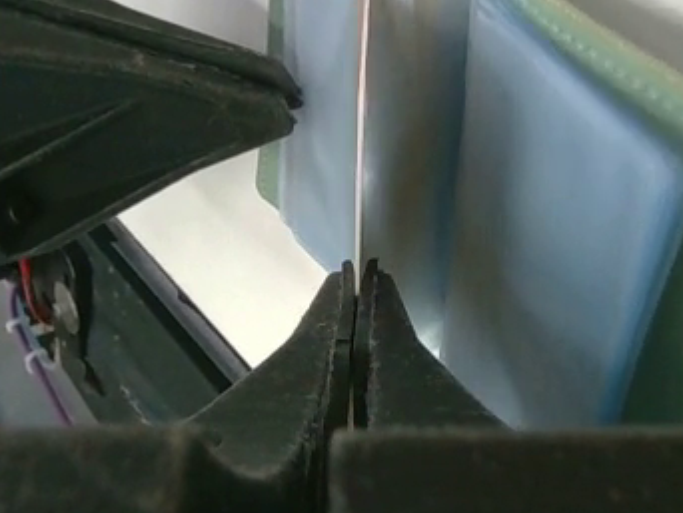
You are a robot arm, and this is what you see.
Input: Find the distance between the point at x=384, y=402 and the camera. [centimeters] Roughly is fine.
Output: 9 centimeters
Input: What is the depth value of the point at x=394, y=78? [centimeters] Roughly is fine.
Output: 14 centimeters
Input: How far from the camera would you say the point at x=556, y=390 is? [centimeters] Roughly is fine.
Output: 13 centimeters
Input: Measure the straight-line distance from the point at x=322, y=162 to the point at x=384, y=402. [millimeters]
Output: 114 millimeters
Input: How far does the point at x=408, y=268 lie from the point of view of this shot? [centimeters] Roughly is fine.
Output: 16 centimeters
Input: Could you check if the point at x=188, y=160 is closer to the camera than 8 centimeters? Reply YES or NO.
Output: NO
